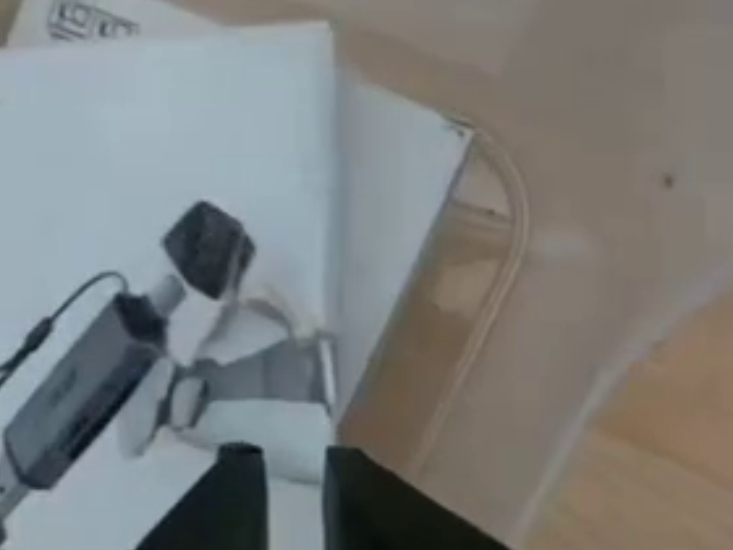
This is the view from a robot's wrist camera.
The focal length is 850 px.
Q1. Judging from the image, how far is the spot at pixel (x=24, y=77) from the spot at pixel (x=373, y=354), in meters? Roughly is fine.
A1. Approx. 0.08m.

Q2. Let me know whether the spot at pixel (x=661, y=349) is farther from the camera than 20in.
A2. No.

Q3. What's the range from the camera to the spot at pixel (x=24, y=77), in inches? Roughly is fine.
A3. Approx. 5in.

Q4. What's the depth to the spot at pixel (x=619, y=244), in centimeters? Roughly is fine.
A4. Approx. 18cm.

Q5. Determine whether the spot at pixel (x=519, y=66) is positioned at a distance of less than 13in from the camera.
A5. Yes.

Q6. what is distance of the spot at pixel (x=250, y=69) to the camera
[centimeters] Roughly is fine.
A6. Approx. 13cm.

